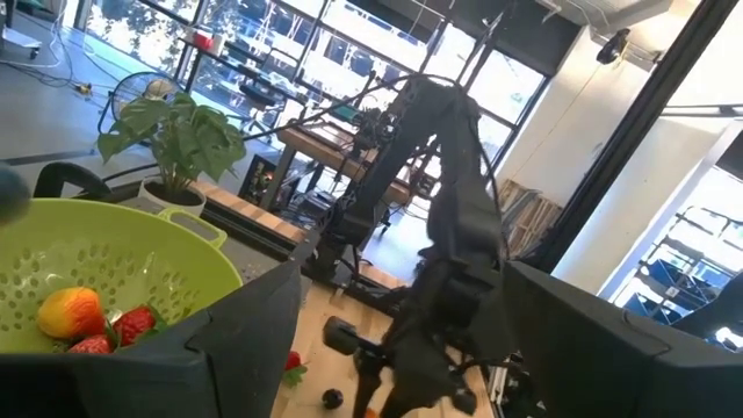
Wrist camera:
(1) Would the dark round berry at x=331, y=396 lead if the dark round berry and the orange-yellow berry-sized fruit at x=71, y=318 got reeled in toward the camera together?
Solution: No
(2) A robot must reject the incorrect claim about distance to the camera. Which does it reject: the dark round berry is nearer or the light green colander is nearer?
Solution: The dark round berry is nearer
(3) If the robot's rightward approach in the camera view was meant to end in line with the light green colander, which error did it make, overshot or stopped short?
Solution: Overshot
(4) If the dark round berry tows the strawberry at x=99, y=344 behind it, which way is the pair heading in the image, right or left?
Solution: Right
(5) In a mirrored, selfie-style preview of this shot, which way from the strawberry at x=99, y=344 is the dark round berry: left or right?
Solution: Left
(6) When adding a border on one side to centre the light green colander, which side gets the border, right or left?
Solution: Left
